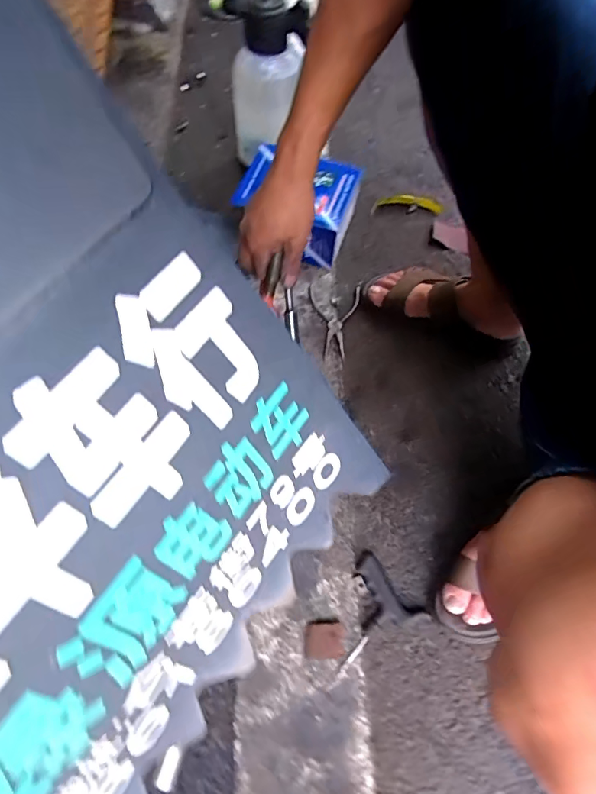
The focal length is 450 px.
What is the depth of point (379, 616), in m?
0.542
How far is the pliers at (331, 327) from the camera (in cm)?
75.0
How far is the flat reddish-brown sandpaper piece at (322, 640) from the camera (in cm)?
54.2
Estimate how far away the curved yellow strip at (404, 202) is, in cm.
87.2
